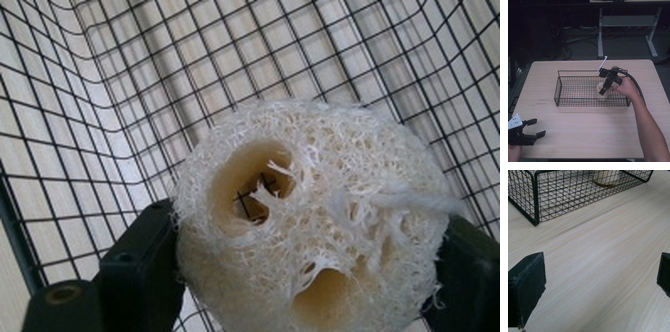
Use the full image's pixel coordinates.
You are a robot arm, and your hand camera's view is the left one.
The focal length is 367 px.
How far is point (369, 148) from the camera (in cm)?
7.7
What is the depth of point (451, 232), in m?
0.08
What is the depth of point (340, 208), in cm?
7.6
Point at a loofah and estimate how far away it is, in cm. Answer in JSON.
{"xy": [310, 226], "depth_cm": 7.7}
